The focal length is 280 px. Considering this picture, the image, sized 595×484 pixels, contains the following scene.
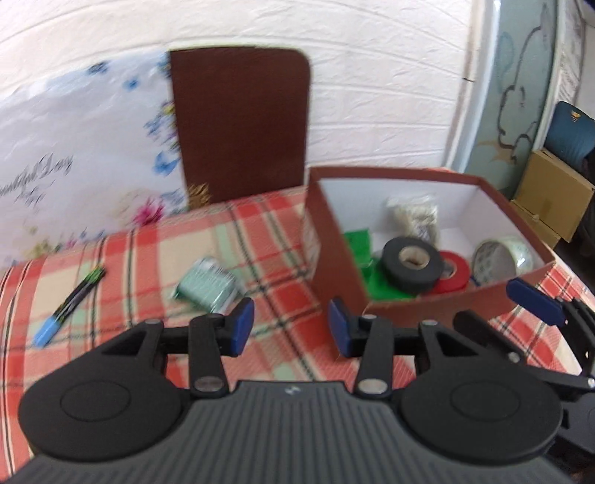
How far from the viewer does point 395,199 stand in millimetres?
333

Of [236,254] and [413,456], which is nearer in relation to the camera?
[413,456]

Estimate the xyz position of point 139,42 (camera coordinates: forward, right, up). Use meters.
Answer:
(0.244, -0.187, 0.247)

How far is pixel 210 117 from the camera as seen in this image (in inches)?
13.25

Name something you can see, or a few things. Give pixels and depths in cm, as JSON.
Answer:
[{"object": "plaid cloth", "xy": [286, 256], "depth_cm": 33.5}, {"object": "green packet", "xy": [208, 288], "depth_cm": 26.3}, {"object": "brown box", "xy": [427, 305], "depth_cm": 17.6}]

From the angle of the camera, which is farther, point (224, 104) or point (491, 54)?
point (491, 54)

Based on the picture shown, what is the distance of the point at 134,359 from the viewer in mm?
66

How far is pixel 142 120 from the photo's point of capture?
0.965 ft

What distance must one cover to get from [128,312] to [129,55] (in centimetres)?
30.4

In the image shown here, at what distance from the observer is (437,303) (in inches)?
7.04

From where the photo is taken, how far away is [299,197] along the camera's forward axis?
0.426 m

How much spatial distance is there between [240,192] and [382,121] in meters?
0.319

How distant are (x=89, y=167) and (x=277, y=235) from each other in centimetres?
27.3

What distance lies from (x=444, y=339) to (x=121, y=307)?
0.297 meters

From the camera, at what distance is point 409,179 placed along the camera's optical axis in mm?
321

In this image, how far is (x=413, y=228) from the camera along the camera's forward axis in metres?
0.319

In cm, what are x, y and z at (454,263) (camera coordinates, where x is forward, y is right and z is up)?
(29.3, 19.9, -2.7)

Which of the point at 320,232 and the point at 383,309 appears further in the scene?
the point at 320,232
